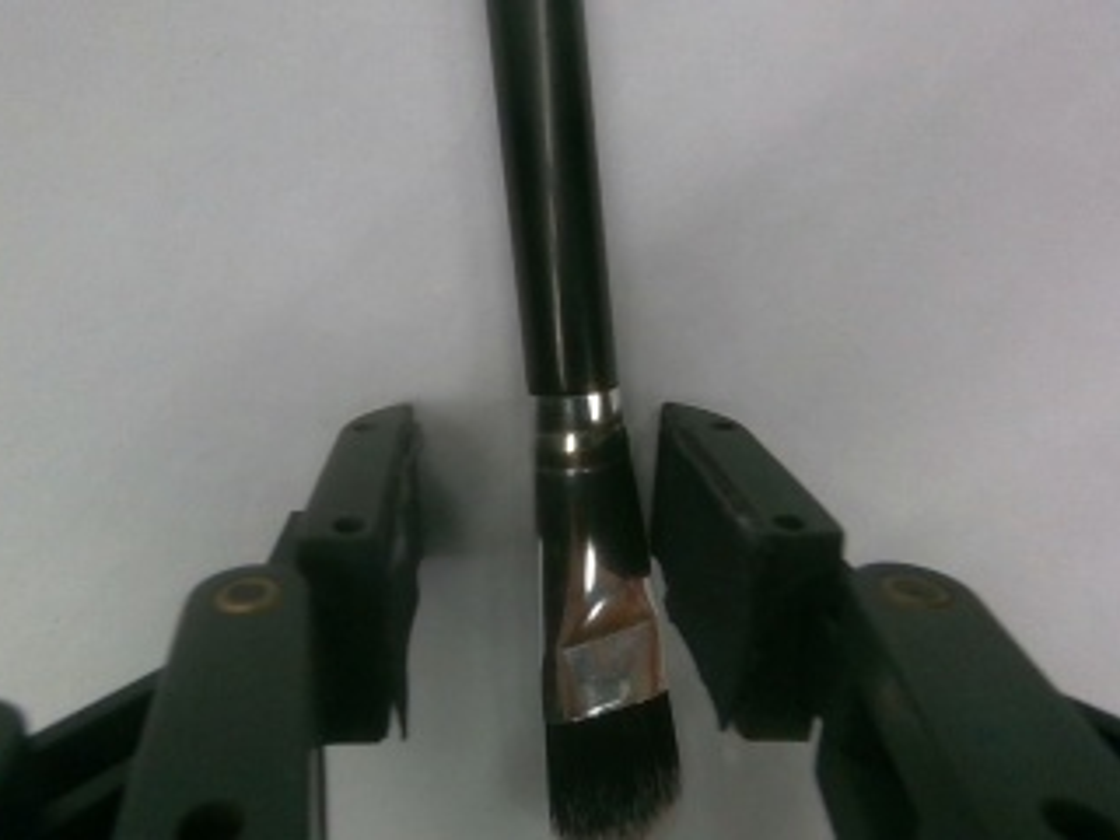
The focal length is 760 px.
Prompt: A graduated filter darkens the photo progressively toward its bottom edge. Which of the black handle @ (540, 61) or the silver ferrule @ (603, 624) gets darkened more?
Response: The silver ferrule.

Prompt: Starting a slow downward pan at the top of the picture, which would a viewer see before the other: the black handle or the silver ferrule?
Response: The black handle.

